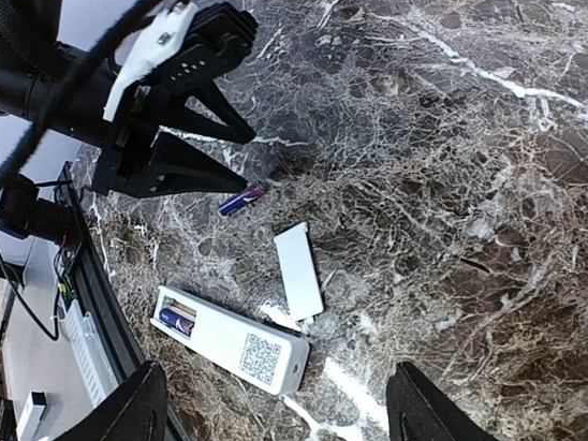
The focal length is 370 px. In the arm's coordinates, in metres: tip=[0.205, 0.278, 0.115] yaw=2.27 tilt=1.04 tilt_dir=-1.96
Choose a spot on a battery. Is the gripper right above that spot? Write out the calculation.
Battery: at (252, 192)
Where the gripper would land: (406, 362)
Gap right in the image ≈ -0.103 m
Gap up in the image ≈ 0.125 m
Image right, in the arm's axes = (cos(yaw), sin(yaw)) = (cos(2.27), sin(2.27)) = (-0.644, 0.765)
Image up, in the arm's axes = (-sin(yaw), cos(yaw)) = (-0.765, -0.644)
Move = gap right × image right + gap up × image up = -0.103 × (-0.644, 0.765) + 0.125 × (-0.765, -0.644) = (-0.029, -0.159) m
Target = tip + move = (0.205, 0.278) + (-0.029, -0.159) = (0.176, 0.119) m
Distance to move = √((-0.029)² + (-0.159)²) = 0.162 m
Lined up (within 0.02 m)? 0.162 ≥ 0.02, so no
